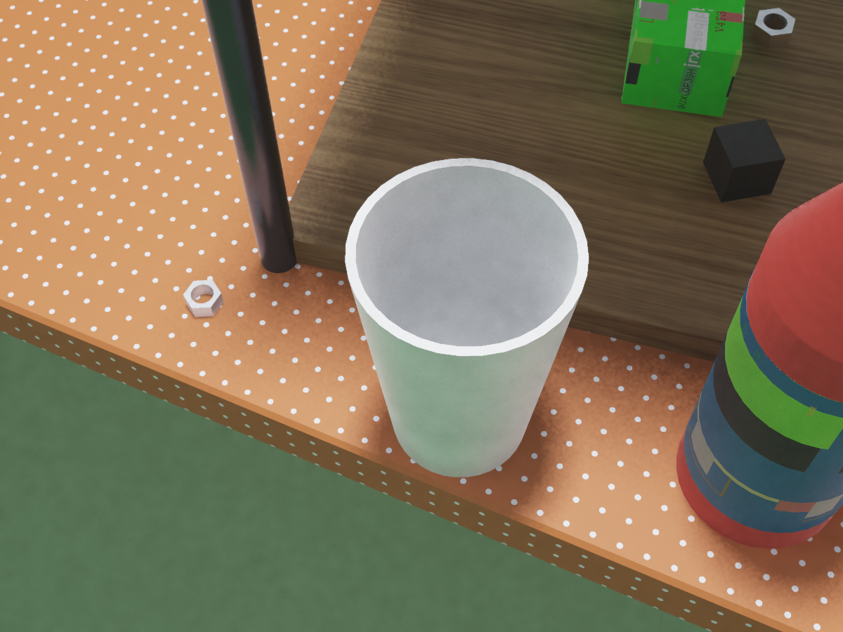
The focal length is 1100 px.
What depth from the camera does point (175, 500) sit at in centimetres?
135.0

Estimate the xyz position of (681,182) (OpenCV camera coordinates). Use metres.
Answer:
(0.106, -0.054, 0.447)

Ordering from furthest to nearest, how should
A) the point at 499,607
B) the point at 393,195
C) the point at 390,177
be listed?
the point at 499,607, the point at 390,177, the point at 393,195

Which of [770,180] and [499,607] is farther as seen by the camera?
[499,607]

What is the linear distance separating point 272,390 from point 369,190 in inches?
3.61

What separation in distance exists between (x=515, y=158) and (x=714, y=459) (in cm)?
16.0

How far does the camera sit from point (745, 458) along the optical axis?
337mm

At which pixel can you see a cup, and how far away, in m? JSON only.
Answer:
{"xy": [464, 290], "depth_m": 0.384}

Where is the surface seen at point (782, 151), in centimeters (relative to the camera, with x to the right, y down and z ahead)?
(15.0, -6.8, 45.5)

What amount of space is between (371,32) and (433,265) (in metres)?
0.17

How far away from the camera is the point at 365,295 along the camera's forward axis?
12.27 inches

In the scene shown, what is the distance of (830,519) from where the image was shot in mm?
384

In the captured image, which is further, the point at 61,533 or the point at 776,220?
the point at 61,533

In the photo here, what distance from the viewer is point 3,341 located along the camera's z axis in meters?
1.48

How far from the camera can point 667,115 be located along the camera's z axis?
18.36 inches

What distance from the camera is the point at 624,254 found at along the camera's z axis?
428mm

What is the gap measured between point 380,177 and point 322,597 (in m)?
0.92

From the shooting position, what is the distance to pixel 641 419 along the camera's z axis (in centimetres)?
40.6
